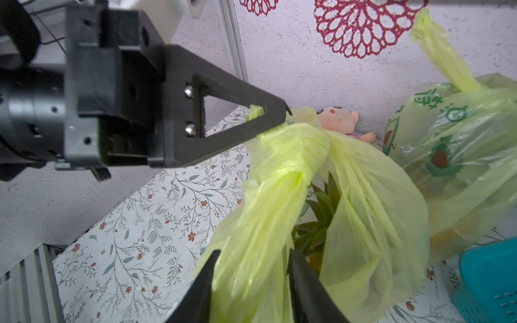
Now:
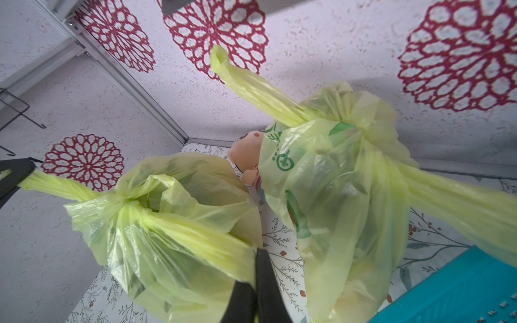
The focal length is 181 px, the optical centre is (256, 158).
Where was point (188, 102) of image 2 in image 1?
[279, 58]
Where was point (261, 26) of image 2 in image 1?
[415, 12]
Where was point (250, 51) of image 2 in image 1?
[386, 31]
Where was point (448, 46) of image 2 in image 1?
out of view
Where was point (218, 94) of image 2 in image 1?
[319, 60]
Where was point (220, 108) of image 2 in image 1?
[310, 74]
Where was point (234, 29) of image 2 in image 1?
[386, 6]
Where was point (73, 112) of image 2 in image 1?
[182, 23]
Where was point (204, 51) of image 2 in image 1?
[338, 15]
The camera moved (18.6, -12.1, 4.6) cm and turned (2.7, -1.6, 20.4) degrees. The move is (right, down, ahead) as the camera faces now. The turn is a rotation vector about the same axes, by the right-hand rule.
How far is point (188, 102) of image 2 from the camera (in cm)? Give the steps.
Same point in image 1: (279, 58)
Lens distortion: small, but non-square pixels can throw off triangulation
Depth by eye ≈ 52.9 cm
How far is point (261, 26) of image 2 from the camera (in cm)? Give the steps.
Same point in image 1: (415, 12)
Lens distortion: small, but non-square pixels can throw off triangulation
Depth by eye ≈ 28.1 cm
